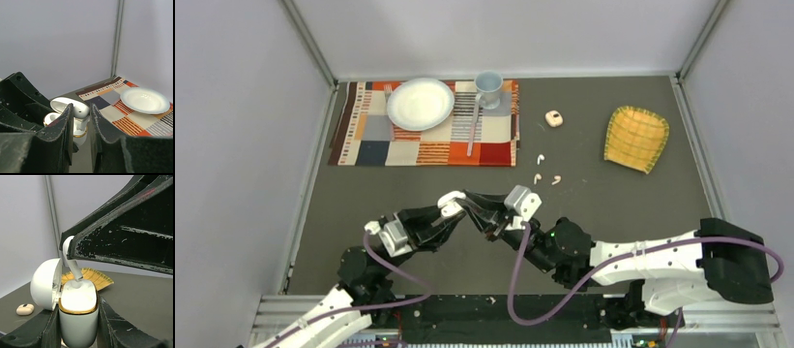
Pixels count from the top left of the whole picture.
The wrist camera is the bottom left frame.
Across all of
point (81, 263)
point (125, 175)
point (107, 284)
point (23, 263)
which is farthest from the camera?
point (81, 263)

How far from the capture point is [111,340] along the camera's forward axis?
74 millimetres

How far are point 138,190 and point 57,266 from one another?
0.086 metres

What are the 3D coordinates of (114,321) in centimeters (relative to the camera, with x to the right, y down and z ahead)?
(1.3, 2.9, 9.5)

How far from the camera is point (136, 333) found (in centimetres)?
8.2

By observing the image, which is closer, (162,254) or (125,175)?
(162,254)

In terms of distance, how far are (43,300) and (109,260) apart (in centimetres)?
5.2

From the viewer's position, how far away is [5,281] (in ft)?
2.648

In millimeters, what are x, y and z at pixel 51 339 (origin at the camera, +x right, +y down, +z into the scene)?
(-15, 33, 81)

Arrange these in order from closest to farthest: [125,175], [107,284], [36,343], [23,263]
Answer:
1. [36,343]
2. [107,284]
3. [125,175]
4. [23,263]

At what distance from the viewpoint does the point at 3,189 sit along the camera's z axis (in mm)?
775

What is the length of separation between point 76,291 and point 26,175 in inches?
34.62

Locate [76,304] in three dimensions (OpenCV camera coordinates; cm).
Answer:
(-0.5, 2.3, 10.7)

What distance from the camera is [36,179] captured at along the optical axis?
3.013 ft

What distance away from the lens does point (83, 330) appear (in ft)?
0.340

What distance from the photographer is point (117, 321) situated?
0.314 feet

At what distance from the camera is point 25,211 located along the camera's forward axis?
2.875 feet

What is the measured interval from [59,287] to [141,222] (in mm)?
69

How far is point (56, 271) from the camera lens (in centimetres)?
12.4

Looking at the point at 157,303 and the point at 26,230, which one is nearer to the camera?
the point at 157,303

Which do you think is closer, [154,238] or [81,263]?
[154,238]

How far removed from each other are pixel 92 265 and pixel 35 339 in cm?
91.9

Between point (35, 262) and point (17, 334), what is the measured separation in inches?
35.24
